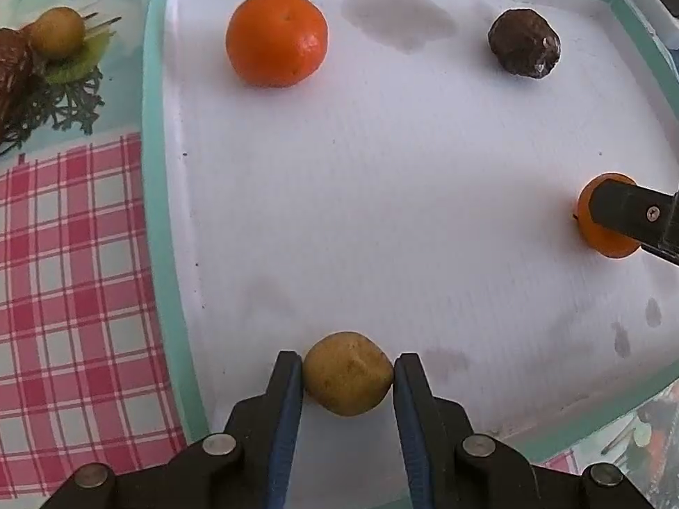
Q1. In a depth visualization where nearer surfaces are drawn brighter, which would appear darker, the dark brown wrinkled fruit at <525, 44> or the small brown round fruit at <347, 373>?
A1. The dark brown wrinkled fruit

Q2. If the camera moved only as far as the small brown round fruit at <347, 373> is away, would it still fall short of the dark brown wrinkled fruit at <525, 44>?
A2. Yes

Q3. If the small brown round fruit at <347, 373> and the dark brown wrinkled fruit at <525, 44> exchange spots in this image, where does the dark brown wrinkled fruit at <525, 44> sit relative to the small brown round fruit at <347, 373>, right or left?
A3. Left

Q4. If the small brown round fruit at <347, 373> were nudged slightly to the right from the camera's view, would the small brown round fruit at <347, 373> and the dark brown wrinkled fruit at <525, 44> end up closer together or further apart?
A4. Closer together

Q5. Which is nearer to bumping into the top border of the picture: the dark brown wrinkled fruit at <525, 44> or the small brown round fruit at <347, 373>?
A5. The dark brown wrinkled fruit

